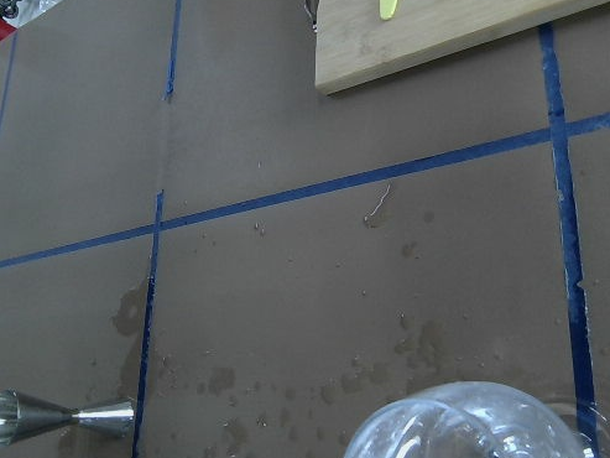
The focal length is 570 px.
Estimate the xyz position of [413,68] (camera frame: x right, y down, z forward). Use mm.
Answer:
(87, -128, 460)

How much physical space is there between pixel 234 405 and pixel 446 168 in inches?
10.31

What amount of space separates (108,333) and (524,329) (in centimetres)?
43.4

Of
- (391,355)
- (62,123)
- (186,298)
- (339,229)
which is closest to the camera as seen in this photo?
(391,355)

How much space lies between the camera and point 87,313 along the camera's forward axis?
64.4 centimetres

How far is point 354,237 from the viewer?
45.3cm

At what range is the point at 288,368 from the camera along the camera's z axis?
1.506ft

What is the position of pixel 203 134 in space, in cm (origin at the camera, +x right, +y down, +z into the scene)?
(-10.5, -9.8, 59.8)

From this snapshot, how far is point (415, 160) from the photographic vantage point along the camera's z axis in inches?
17.25

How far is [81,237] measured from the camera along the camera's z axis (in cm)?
68.8

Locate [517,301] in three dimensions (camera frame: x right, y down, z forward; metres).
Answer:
(0.137, 0.047, 0.365)

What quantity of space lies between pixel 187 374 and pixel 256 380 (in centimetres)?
8.5

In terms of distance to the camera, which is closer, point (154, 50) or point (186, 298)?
point (186, 298)

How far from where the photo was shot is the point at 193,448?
498 mm

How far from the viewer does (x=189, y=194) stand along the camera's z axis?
23.15 inches

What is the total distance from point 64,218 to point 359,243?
438 mm

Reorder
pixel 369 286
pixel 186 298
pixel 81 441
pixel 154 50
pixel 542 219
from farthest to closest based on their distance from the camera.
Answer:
1. pixel 154 50
2. pixel 81 441
3. pixel 186 298
4. pixel 369 286
5. pixel 542 219

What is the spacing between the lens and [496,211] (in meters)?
0.389

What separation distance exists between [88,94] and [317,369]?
0.518 m

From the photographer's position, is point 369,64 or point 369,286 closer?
point 369,286

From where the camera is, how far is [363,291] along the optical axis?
0.436 metres

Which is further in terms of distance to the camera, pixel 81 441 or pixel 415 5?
pixel 81 441

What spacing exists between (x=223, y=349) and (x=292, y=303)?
0.084 metres
